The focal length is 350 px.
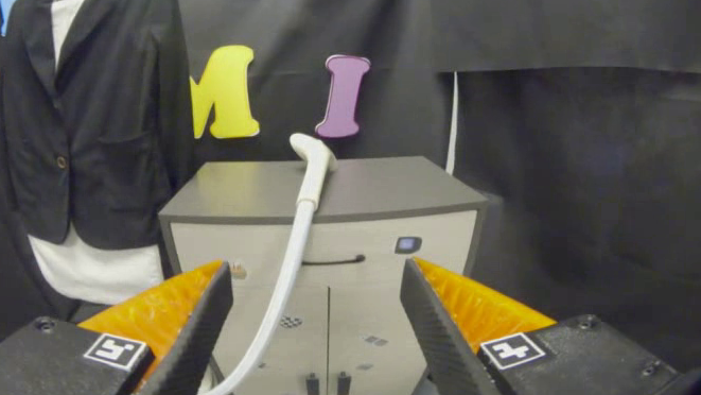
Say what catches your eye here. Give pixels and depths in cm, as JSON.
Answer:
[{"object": "jacket", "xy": [95, 105], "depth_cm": 46.7}, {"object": "cabinet", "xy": [377, 190], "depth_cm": 62.0}]

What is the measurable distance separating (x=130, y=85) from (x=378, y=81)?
2.585 ft

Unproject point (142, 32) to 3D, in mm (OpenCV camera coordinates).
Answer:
(-357, -310, 451)

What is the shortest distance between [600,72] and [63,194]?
1.11 m

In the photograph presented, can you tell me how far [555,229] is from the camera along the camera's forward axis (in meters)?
0.78

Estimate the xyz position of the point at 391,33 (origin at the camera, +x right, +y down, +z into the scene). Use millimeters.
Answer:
(145, -599, 1002)

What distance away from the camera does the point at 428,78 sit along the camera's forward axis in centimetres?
105.2

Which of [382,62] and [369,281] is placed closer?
[369,281]

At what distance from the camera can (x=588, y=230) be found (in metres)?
0.68

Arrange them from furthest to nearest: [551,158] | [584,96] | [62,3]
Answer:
[551,158] → [584,96] → [62,3]

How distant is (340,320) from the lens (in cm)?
64.1

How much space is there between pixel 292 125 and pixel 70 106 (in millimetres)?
673

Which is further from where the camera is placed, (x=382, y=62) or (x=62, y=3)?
(x=382, y=62)

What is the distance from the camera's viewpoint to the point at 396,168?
2.440 ft

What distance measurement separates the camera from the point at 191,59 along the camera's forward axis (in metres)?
0.85

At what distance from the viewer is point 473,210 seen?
567mm

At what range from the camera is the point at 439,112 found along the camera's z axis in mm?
1097

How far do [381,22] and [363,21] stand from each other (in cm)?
7.1
